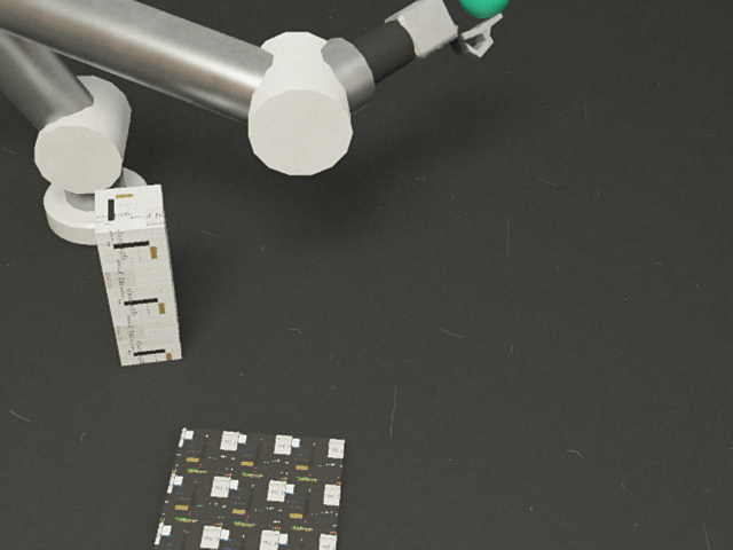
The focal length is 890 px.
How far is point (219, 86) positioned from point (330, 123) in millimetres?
118

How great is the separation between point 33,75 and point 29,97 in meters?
0.029

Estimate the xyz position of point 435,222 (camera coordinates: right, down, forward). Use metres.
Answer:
(0.094, -0.071, 1.210)

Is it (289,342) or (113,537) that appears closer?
(113,537)

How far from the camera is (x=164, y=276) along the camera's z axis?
3.021ft

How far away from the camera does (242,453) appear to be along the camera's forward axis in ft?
2.987

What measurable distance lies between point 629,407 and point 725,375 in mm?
135

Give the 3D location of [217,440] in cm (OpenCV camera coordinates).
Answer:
(-15.4, 17.0, 92.0)

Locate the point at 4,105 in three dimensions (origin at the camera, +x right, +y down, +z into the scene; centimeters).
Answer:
(-54.9, -25.6, 135.4)

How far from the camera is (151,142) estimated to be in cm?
130.7

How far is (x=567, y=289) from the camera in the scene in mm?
1129

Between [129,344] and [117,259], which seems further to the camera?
[129,344]

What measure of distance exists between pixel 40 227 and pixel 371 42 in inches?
20.47

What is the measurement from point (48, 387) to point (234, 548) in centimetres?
29.3

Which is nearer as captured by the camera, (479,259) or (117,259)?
(117,259)

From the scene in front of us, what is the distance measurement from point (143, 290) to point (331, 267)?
28.0 centimetres

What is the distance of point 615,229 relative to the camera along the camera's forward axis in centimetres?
122.1

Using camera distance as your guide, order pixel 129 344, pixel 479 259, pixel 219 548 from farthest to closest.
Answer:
pixel 479 259, pixel 129 344, pixel 219 548

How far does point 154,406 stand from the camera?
3.152 feet

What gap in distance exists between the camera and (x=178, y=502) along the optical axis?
86.5 centimetres

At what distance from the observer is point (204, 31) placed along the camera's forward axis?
892mm

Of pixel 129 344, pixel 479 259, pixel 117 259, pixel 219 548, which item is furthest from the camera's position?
pixel 479 259

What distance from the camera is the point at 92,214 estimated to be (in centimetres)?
113.0
